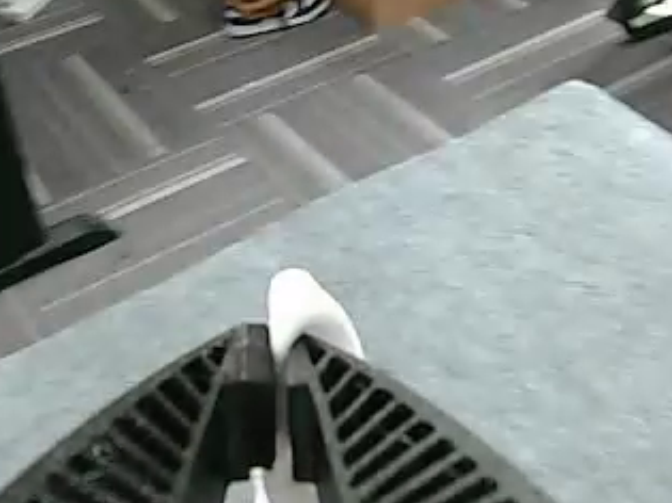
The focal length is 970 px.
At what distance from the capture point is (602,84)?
1.998 metres

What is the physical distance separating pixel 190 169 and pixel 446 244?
1294mm

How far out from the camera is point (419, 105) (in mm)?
1980

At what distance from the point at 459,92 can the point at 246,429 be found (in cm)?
193.6

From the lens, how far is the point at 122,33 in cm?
224.1

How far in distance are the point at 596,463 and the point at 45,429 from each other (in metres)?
0.283

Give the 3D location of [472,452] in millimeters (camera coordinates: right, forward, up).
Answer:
(14, 101, -20)

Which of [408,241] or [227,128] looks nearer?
[408,241]

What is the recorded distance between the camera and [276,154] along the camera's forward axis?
187.5 cm

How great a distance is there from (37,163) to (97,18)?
1.856ft

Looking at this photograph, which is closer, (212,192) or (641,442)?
(641,442)

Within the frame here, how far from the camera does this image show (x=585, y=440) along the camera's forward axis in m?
0.503

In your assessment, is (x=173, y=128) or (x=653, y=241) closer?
(x=653, y=241)

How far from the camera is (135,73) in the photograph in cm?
210.7

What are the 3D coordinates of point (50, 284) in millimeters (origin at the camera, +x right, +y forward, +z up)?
(-478, 1630, -55)

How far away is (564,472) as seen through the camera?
490 mm

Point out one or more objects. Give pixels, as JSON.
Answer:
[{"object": "white shirt", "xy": [297, 307]}]

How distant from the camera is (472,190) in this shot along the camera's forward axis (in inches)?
25.51
